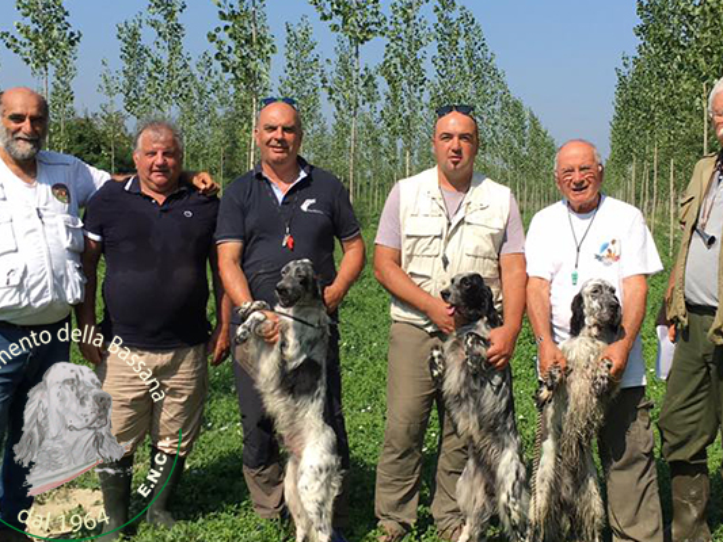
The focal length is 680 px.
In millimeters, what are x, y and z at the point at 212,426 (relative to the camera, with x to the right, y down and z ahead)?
(-1521, 1585, 7008)

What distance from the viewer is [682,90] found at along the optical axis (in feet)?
56.8

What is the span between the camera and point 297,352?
4.13 meters

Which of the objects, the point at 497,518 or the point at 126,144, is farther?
the point at 126,144

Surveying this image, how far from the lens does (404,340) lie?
181 inches

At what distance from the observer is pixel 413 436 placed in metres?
4.61

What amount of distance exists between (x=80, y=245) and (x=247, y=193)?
1090 mm

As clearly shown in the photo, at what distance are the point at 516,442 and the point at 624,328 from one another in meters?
1.00

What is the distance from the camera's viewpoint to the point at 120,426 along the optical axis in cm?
462

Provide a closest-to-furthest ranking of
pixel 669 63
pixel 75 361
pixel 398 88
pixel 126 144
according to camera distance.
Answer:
pixel 75 361, pixel 669 63, pixel 398 88, pixel 126 144

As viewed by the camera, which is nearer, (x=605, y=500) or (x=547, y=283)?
(x=547, y=283)

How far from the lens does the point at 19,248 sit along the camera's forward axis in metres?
4.05

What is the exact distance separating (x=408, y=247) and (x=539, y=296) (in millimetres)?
903

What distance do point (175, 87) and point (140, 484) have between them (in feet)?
70.9

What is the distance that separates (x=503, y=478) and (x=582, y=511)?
0.53 metres

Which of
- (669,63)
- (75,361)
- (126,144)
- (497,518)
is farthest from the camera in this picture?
(126,144)

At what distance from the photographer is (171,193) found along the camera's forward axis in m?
4.56

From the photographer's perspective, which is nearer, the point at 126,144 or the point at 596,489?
the point at 596,489

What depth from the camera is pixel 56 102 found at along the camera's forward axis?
2727cm

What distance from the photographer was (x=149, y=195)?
177 inches

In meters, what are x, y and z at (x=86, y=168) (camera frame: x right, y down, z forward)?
(-1.82, -0.68, 4.55)

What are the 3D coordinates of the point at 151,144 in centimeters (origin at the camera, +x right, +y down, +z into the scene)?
(-135, -82, 443)

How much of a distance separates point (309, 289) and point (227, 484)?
2.43 meters
